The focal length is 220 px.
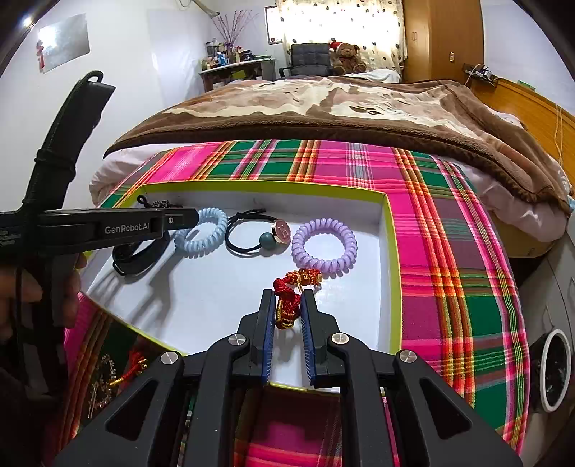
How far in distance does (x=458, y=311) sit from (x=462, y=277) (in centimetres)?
3.4

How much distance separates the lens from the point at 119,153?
52.8 cm

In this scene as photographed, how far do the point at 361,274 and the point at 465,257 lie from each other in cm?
10.6

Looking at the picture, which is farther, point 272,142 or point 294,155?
point 272,142

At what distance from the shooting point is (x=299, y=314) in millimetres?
121

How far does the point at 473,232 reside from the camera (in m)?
0.167

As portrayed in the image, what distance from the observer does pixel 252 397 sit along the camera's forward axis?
0.104 meters

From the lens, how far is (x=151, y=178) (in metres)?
0.309

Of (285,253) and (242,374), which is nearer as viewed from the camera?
(242,374)

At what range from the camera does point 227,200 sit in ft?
0.694

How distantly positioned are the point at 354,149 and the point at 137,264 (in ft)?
0.999

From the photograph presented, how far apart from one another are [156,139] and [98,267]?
0.516 metres

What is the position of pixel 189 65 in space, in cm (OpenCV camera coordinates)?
(-98.1, -178.7, 155.5)

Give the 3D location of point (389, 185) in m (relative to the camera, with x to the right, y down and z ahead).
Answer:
(0.117, -0.064, 0.227)

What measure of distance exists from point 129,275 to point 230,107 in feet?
2.624

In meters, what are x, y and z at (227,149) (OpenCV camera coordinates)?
(-0.097, -0.151, 0.334)

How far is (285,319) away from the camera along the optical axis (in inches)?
4.66

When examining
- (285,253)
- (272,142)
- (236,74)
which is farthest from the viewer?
(236,74)

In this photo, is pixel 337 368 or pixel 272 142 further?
pixel 272 142

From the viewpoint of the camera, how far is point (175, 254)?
184mm

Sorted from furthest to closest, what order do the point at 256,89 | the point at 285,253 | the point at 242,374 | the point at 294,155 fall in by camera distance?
1. the point at 256,89
2. the point at 294,155
3. the point at 285,253
4. the point at 242,374

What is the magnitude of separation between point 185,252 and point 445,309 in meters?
0.218

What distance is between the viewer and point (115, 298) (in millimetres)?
153
